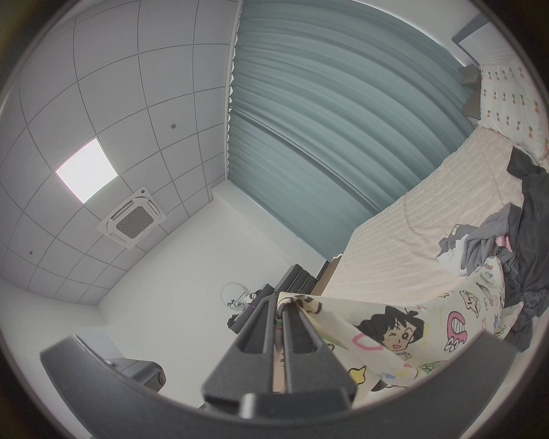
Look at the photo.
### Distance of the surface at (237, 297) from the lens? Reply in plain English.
About 2.57m.

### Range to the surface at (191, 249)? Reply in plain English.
It's roughly 2.79m from the lens.

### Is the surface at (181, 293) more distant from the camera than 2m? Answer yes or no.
Yes

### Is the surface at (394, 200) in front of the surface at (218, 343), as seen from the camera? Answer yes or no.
Yes

